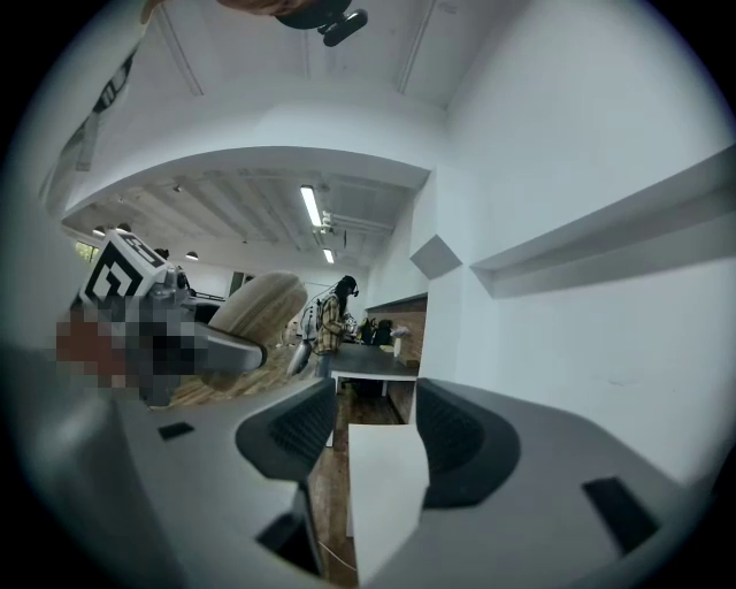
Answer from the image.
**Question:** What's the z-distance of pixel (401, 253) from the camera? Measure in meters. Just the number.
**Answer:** 2.241

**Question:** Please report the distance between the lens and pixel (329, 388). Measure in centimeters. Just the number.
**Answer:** 9.9

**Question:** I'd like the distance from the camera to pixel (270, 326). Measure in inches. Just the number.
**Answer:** 5.9

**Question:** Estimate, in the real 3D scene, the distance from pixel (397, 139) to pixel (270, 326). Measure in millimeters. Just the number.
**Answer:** 1373

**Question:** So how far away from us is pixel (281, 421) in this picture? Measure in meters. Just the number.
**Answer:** 0.060

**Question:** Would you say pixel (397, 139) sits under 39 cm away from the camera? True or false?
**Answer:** false

